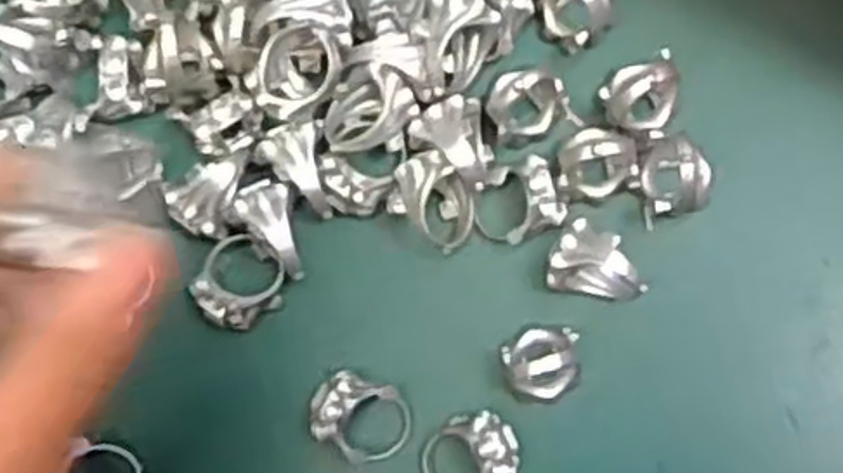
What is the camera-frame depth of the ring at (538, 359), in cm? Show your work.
Edges: (499, 364), (580, 364)
Actual span across the view ≈ 2.2 cm
Apparent span = 580 − 499 = 81 px
Focal length ≈ 1080 px
Distance from the camera = focal length × actual span / apparent span = 1080 × 2.2 / 81 = 29.3 cm
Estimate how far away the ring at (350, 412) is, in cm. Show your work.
Edges: (307, 416), (413, 416)
Actual span across the view ≈ 2.8 cm
Apparent span = 413 − 307 = 106 px
Distance from the camera = focal length × actual span / apparent span = 1080 × 2.8 / 106 = 28.5 cm
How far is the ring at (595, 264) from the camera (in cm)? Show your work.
Edges: (545, 282), (643, 283)
Actual span across the view ≈ 2.6 cm
Apparent span = √((643 − 545)² + (283 − 282)²) = 98 px
Distance from the camera = focal length × actual span / apparent span = 1080 × 2.6 / 98 = 28.7 cm
